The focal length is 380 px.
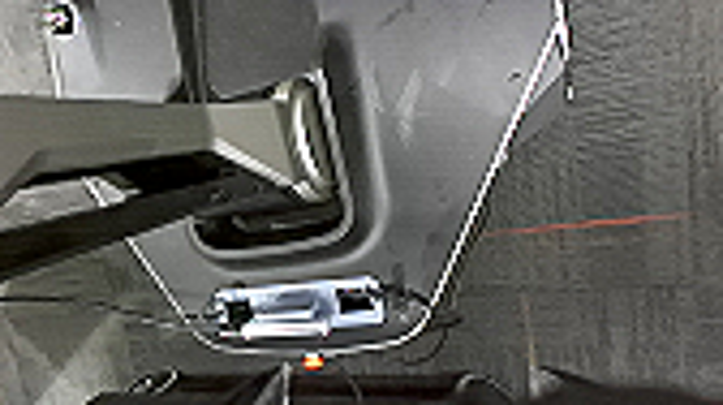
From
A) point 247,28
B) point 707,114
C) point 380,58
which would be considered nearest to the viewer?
point 380,58

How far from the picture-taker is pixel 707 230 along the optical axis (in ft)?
3.00

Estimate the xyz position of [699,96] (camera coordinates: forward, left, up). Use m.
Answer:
(0.865, -0.809, 0.252)

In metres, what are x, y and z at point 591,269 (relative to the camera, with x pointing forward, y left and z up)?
(0.980, -0.630, -0.166)

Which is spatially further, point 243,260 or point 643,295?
point 643,295

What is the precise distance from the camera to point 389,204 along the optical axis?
0.41 meters

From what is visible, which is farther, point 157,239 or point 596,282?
point 596,282

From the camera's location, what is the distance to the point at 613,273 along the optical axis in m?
0.97

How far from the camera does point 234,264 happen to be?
1.584 ft

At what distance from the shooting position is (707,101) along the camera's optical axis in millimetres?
862

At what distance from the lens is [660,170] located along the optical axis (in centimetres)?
93.1

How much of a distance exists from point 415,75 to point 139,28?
1.230 feet

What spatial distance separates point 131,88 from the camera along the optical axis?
0.51m

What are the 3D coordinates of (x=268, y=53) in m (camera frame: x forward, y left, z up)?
(0.464, 0.101, 0.188)

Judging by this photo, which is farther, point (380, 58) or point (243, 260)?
point (243, 260)

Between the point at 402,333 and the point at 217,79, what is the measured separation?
392 millimetres

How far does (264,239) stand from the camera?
0.46 m

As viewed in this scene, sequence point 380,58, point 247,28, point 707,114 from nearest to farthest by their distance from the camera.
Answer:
point 380,58 → point 247,28 → point 707,114

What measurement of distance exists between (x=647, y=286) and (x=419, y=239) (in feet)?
2.91

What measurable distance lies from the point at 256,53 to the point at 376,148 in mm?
205

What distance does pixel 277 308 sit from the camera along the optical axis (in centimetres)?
46.4

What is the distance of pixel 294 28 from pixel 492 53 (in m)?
0.23

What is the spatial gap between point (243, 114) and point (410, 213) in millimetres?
197
